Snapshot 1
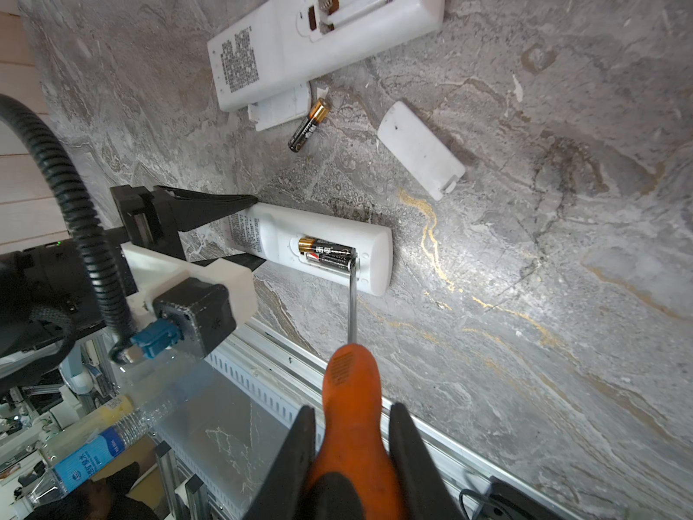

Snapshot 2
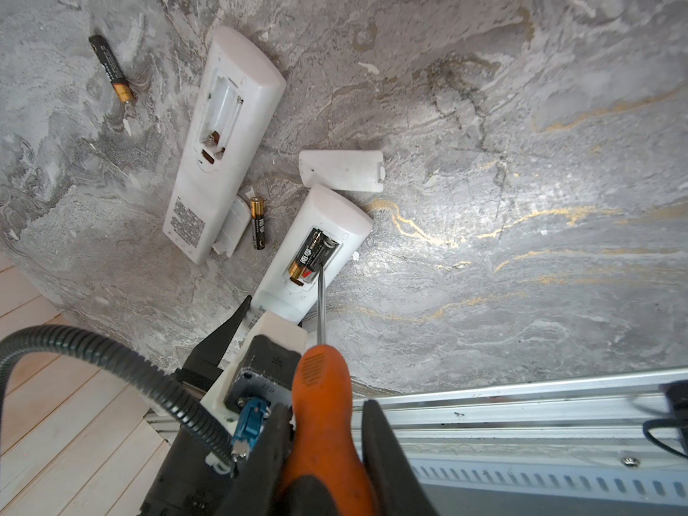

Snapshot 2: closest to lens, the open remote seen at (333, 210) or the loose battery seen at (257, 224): the open remote
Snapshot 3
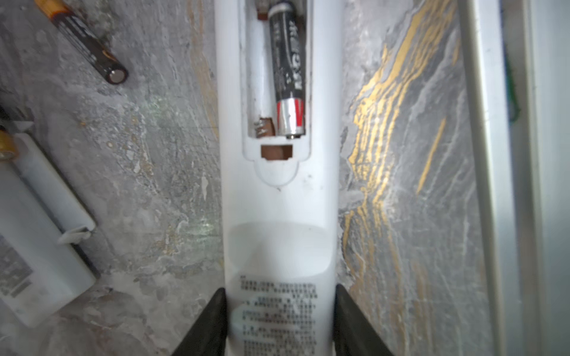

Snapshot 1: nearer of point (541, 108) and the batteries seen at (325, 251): point (541, 108)
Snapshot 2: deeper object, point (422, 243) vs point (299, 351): point (422, 243)
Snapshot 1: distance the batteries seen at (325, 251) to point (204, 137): 180 mm
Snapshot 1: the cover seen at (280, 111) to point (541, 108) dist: 174 mm
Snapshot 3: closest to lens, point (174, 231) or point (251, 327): point (251, 327)
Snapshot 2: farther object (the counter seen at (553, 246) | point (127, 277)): point (127, 277)
